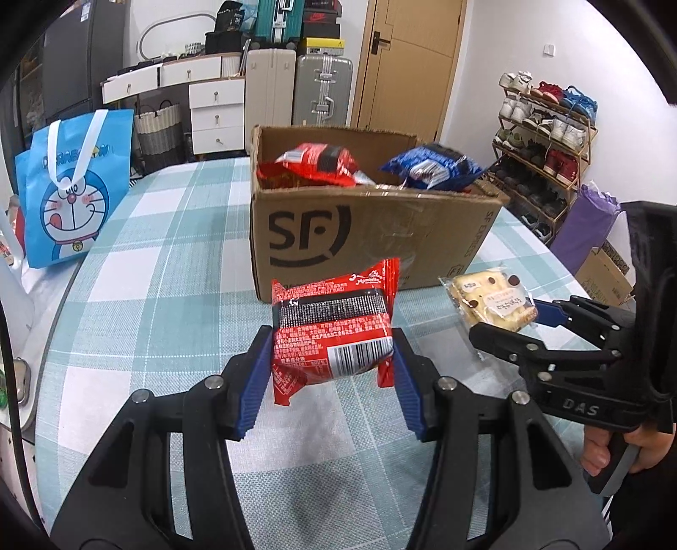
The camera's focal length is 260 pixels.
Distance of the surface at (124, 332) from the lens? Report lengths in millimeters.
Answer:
218 millimeters
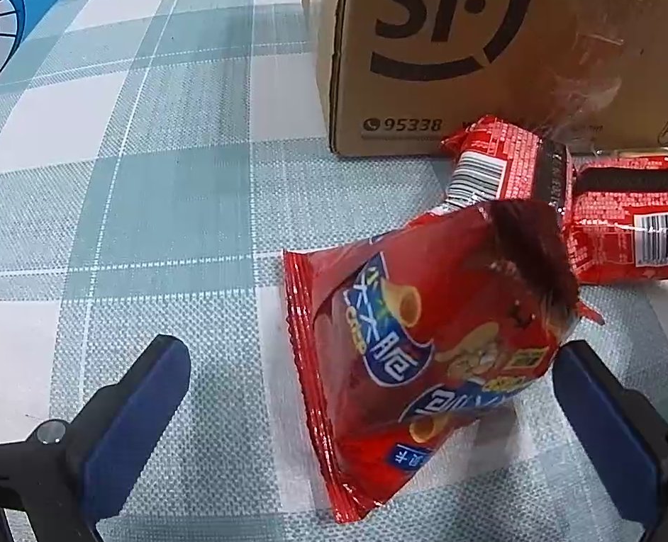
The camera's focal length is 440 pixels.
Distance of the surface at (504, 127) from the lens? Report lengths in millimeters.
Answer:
207 millimeters
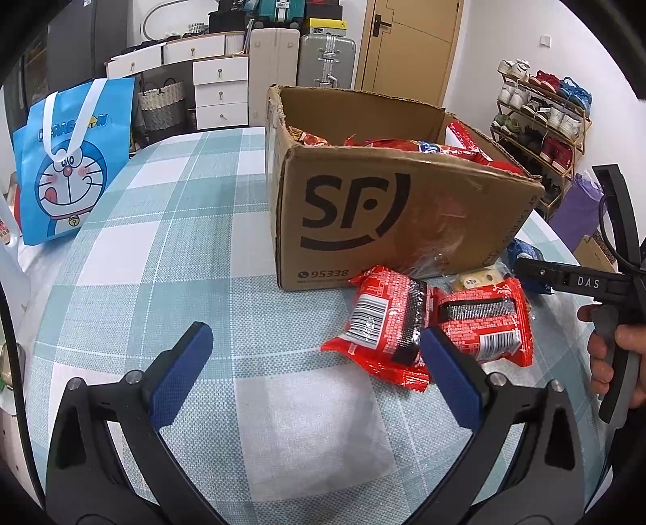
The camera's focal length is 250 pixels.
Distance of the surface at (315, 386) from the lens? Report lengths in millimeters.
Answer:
168 millimeters
